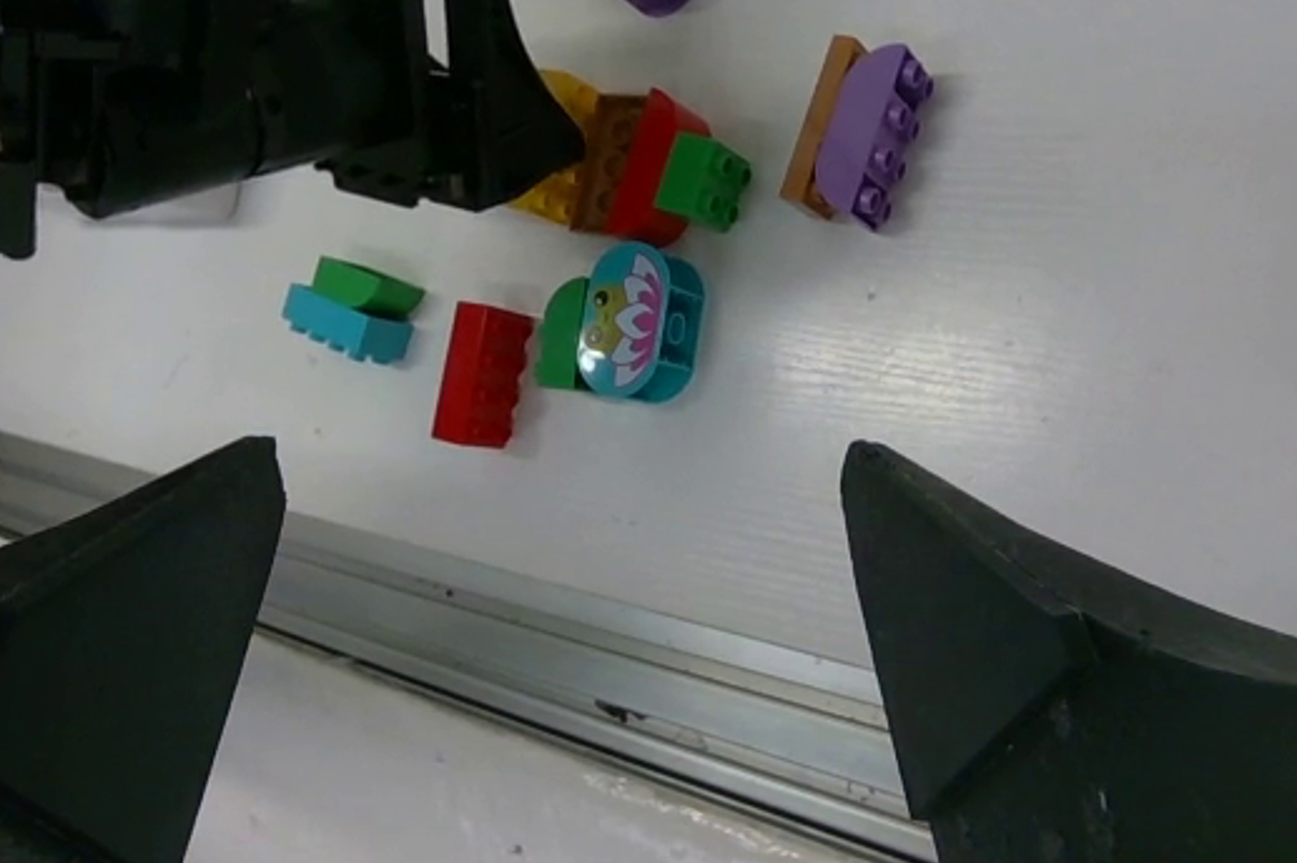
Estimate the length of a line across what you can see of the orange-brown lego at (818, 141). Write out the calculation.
Real span ≈ 6.4 cm
Opposite edges: (806, 209), (838, 36)
Span in pixels = √((838 − 806)² + (209 − 36)²) = 176 px
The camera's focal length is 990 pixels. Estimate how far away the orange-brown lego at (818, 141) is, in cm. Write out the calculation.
Distance from the camera = focal length × real span ÷ span in pixels = 990 × 6.4 ÷ 176 = 36.0 cm
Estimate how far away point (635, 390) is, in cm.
38.7
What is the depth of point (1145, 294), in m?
0.319
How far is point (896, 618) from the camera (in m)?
0.121
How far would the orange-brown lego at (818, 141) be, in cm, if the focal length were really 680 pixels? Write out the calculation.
Distance from the camera = focal length × real span ÷ span in pixels = 680 × 6.4 ÷ 176 = 24.7 cm
